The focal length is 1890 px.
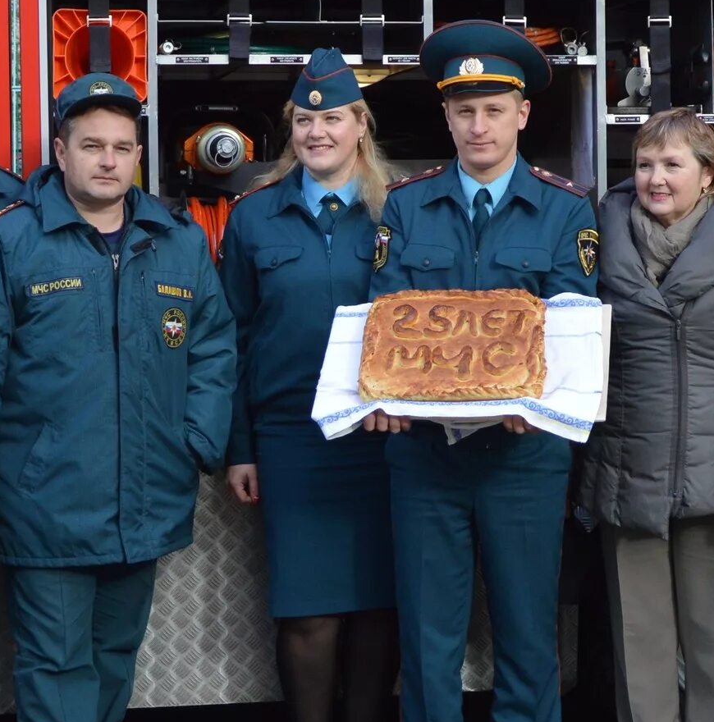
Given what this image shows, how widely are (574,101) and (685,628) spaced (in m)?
1.58

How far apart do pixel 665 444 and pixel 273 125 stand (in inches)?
66.0

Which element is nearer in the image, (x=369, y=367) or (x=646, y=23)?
(x=369, y=367)

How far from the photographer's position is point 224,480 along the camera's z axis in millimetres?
5065

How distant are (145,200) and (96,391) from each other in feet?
1.61

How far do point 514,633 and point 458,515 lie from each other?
323mm

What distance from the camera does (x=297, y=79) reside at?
5.06 metres

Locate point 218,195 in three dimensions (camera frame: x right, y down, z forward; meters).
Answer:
(-0.40, -0.48, 5.48)

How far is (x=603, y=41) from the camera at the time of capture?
523 cm

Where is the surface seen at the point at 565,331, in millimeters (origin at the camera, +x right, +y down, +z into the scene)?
(486, -70, 4388)

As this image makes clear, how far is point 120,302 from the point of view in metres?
4.59

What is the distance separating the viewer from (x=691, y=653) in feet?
15.6

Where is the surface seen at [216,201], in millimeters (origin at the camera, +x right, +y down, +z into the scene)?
(-409, -465, 5486)

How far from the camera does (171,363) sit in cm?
467

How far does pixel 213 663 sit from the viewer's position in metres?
5.08

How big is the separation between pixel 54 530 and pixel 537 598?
1.18 metres

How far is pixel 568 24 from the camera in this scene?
528 cm

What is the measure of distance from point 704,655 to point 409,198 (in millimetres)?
1359

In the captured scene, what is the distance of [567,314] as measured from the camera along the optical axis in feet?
14.4
